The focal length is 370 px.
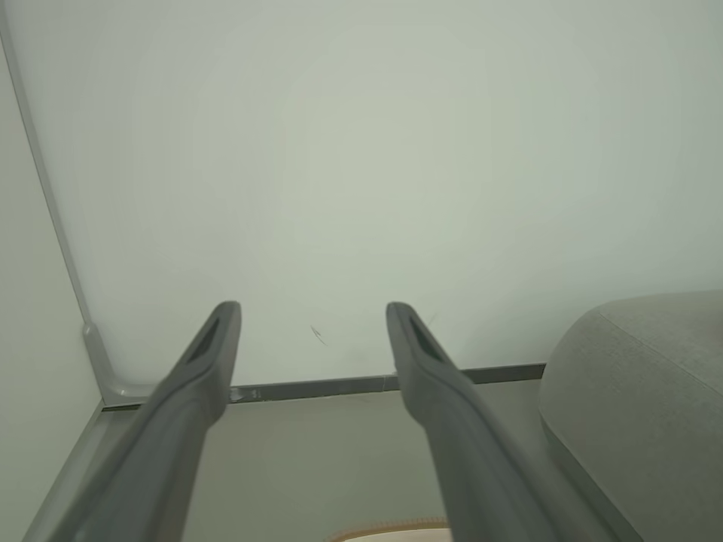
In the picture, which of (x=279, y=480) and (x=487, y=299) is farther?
(x=487, y=299)

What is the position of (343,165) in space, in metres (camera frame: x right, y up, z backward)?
(-0.036, 0.202, -0.703)

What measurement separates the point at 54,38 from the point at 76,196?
0.266m

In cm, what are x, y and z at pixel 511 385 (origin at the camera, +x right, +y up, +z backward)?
(37.8, -28.9, -94.3)

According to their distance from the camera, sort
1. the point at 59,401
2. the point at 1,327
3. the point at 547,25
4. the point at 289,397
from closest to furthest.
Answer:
the point at 1,327 < the point at 59,401 < the point at 547,25 < the point at 289,397

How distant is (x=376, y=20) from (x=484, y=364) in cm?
77.9

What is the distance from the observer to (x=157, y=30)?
57.6 cm

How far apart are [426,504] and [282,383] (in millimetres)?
401

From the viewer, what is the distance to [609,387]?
1.796 feet

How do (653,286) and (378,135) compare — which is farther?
(653,286)

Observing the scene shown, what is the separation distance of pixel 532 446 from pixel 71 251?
1019mm

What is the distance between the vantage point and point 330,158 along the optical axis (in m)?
0.695

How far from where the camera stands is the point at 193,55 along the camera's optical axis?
0.598 meters

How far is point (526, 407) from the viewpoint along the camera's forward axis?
2.858 feet

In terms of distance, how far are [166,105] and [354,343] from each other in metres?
0.616

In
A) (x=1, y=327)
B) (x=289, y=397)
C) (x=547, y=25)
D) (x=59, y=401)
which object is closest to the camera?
(x=1, y=327)

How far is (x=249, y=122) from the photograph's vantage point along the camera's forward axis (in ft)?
2.128

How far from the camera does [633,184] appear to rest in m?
0.814

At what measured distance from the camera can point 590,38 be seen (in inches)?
27.22

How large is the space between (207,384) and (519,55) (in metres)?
0.799

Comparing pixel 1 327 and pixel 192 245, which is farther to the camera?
pixel 192 245

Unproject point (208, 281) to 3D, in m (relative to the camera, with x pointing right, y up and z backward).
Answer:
(-0.321, -0.021, -0.733)

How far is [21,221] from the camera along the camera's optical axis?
540mm
